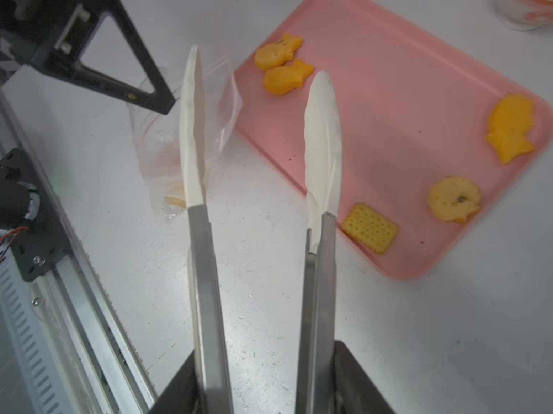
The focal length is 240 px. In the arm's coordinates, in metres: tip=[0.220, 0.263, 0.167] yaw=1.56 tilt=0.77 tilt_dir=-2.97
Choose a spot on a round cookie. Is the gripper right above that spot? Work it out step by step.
Round cookie: pixel (453, 200)
Spot straight below the gripper: (281, 321)
Error right in the image ≈ 0.163 m
Error up in the image ≈ 0.103 m
Image right, in the arm's axes = (cos(yaw), sin(yaw)) = (cos(1.56), sin(1.56)) = (0.011, 1.000)
Image up, in the arm's axes = (-sin(yaw), cos(yaw)) = (-1.000, 0.011)
Move = error right × image right + error up × image up = 0.163 × (0.011, 1.000) + 0.103 × (-1.000, 0.011) = (-0.101, 0.164) m
New position = tip + move = (0.220, 0.263) + (-0.101, 0.164) = (0.119, 0.427) m
Length of the move = √((-0.101)² + 0.164²) = 0.193 m
Lined up (within 0.02 m)? 0.193 ≥ 0.02, so no
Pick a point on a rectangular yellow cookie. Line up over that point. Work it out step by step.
Rectangular yellow cookie: pixel (365, 224)
Spot straight below the gripper: (281, 321)
Error right in the image ≈ 0.086 m
Error up in the image ≈ 0.086 m
Image right, in the arm's axes = (cos(yaw), sin(yaw)) = (cos(1.56), sin(1.56)) = (0.011, 1.000)
Image up, in the arm's axes = (-sin(yaw), cos(yaw)) = (-1.000, 0.011)
Move = error right × image right + error up × image up = 0.086 × (0.011, 1.000) + 0.086 × (-1.000, 0.011) = (-0.085, 0.087) m
New position = tip + move = (0.220, 0.263) + (-0.085, 0.087) = (0.135, 0.350) m
Length of the move = √((-0.085)² + 0.087²) = 0.122 m
Lined up before moving (within 0.02 m)? 0.122 ≥ 0.02, so no
